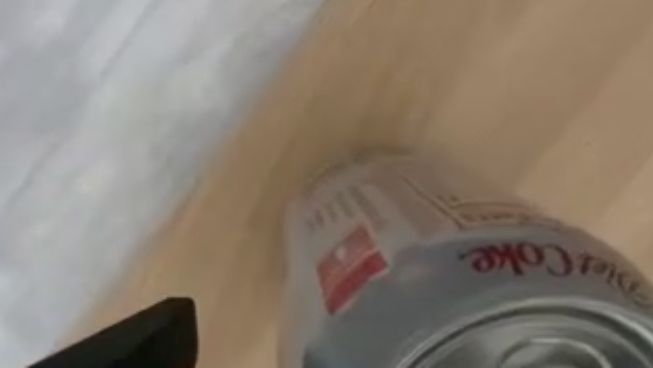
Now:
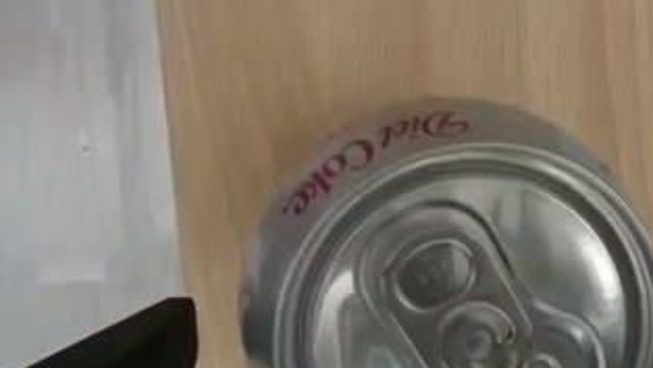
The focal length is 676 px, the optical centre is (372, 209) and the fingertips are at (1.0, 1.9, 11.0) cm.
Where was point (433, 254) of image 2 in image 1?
out of view
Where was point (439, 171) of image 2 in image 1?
[612, 324]
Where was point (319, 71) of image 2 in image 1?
[440, 116]
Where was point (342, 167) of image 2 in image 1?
[538, 261]
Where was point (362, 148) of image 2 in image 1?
[562, 258]
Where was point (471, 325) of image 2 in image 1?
out of view
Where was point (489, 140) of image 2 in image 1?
out of view
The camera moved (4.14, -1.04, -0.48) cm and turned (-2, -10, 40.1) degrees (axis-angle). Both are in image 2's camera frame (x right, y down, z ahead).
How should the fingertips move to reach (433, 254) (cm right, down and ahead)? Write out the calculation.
Same point in image 1: out of view, so can't triangulate
Estimated depth ≈ 9.2 cm
Right of the camera = (x - centre x) · depth / focal length = (433 - 372) · 9.2 / 676 = 0.8 cm
Down from the camera = (y - centre y) · depth / focal length = (254 - 209) · 9.2 / 676 = 0.6 cm
From the fingertips = (right, down, depth) - fingertips = (0.8, 0.6, 9.2) - (1.0, 1.9, 11.0) = (-0.2, -1.3, -1.8) cm
Between the fingers? no
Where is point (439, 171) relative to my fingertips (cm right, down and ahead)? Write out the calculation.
Same point in image 1: (612, 324)
Lens distortion: small
With the camera's turn undone = (612, 324) rotated by (2, 10, -40.1) degrees = (757, 72)
Shift in x = 757 - 439 = 318 px
Pixels from centre = 757 - 372 = 385 px
Depth = (focal length · move right - pixels from centre · move ahead) / shift = (676 · 4.14 - 385 · (-0.48)) / 318 = (2798.64 - (-184.8)) / 318 = 2983.44 / 318 = 9.4 cm
Right of the camera = (x - centre x) · depth / focal length = (439 - 372) · 9.4 / 676 = 0.9 cm
Down from the camera = (y - centre y) · depth / focal length = (171 - 209) · 9.4 / 676 = -0.5 cm
From the fingertips = (right, down, depth) - fingertips = (0.9, -0.5, 9.4) - (1.0, 1.9, 11.0) = (-0.1, -2.4, -1.6) cm
Between the fingers? no
